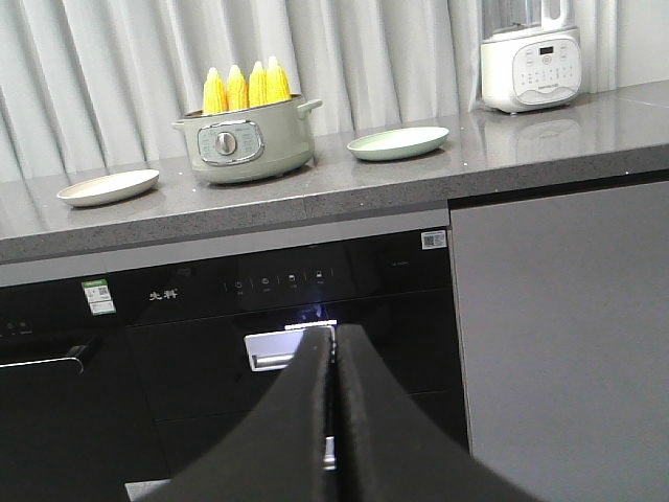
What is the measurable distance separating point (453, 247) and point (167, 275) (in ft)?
1.60

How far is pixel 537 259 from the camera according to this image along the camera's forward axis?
0.85 metres

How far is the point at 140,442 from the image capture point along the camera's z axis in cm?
102.1

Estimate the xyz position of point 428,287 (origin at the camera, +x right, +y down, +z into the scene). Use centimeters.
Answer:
(15.8, 9.0, 88.0)

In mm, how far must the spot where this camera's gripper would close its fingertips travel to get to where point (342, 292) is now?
774

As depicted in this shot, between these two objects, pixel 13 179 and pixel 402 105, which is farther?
pixel 13 179

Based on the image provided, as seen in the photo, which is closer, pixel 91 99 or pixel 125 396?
pixel 125 396

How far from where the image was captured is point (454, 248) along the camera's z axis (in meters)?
0.85

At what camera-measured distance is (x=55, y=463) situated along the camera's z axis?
1.05 m

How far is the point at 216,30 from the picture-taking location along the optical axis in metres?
1.35

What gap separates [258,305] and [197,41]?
814 millimetres

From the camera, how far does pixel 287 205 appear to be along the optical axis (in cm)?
82.6

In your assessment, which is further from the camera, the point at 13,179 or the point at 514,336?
the point at 13,179

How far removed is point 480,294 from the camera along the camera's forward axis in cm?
87.6

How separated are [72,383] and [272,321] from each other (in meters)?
0.41

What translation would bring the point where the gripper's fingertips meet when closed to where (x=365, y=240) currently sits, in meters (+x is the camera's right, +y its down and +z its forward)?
(0.050, -0.021, 0.736)

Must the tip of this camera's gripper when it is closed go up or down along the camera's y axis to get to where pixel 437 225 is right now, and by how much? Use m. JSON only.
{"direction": "up", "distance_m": 0.045}

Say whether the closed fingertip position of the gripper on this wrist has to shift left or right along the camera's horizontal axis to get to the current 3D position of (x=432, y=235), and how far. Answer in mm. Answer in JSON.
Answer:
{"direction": "right", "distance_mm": 159}

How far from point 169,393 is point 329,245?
1.411 feet

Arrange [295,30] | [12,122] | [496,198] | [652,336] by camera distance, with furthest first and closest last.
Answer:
[12,122] → [295,30] → [652,336] → [496,198]

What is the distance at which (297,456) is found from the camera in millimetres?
67

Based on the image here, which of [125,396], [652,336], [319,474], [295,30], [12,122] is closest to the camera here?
[319,474]

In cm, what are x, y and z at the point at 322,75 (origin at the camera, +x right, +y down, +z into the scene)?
(-3.4, -42.4, 138.2)

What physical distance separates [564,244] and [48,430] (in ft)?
3.33

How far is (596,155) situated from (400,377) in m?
0.49

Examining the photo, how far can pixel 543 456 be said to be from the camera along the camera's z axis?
98.7 cm

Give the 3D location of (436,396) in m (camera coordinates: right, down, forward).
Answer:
(0.186, 0.299, 0.954)
